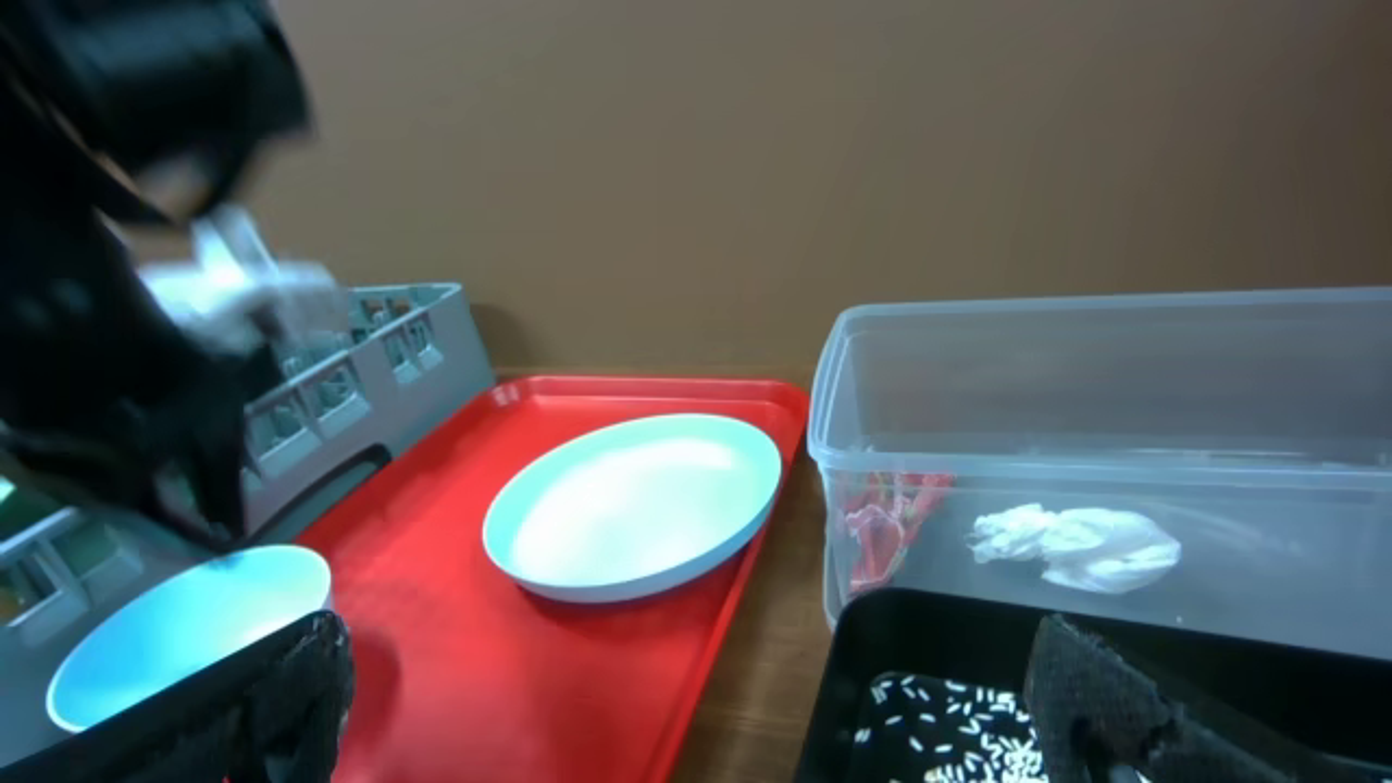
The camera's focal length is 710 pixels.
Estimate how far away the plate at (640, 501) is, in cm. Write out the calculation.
True size ≈ 18.6 cm
Edge pixels: (490, 557), (779, 460)
Size in the image = √((779 - 490)² + (557 - 460)²) = 305 px
Depth = focal length · true size / size in the image = 710 · 18.6 / 305 = 43.3 cm
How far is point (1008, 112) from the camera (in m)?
0.486
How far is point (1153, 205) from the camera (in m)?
0.486
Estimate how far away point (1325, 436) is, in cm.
39.4
